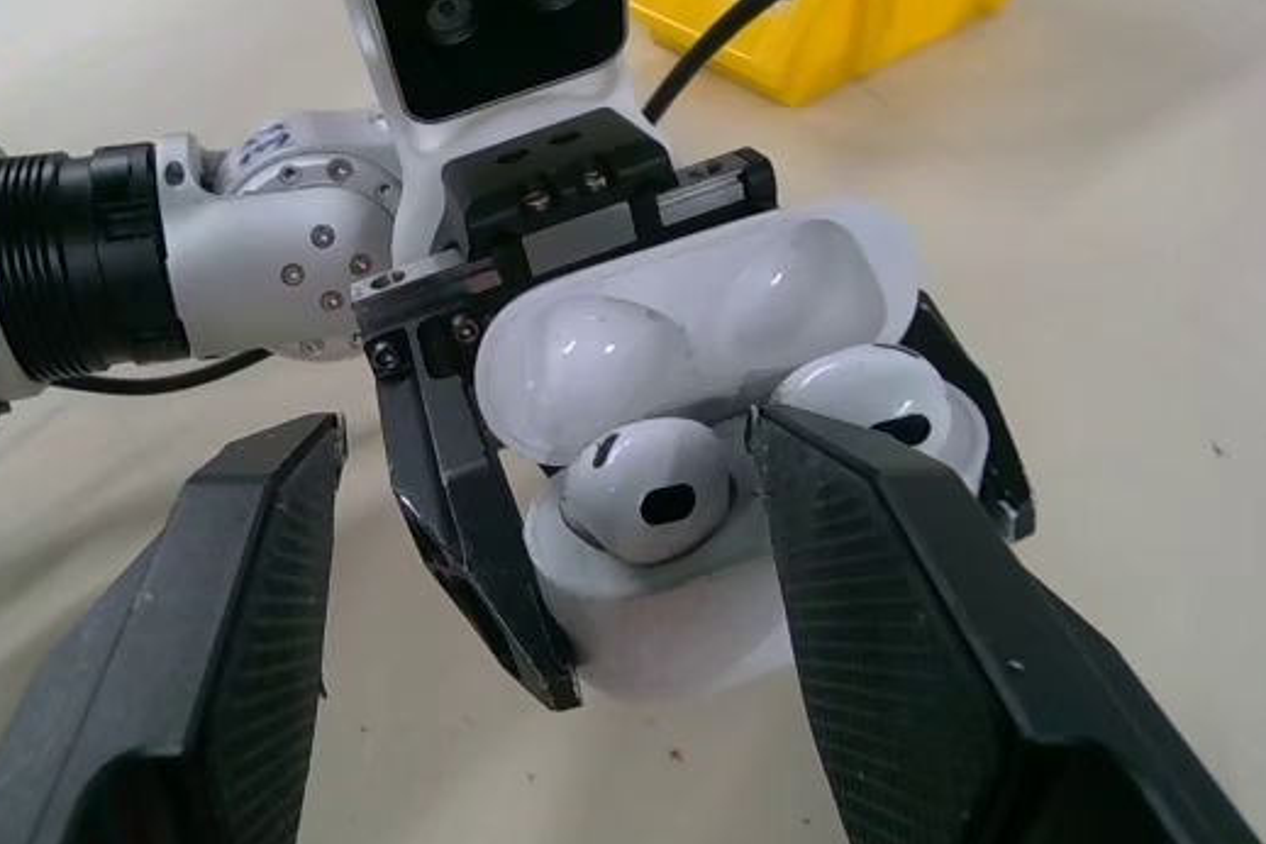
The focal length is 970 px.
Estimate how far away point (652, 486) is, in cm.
11.2
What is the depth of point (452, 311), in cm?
16.4
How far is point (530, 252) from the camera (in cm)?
16.5
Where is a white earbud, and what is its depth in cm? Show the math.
Location: (650, 491)
Endpoints: (574, 529), (723, 455)
Size in pixels = √((723 − 574)² + (529 − 455)²) = 166 px
Physical size ≈ 2.0 cm
Depth = focal length × physical size / size in pixels = 970 × 2.0 / 166 = 11.7 cm
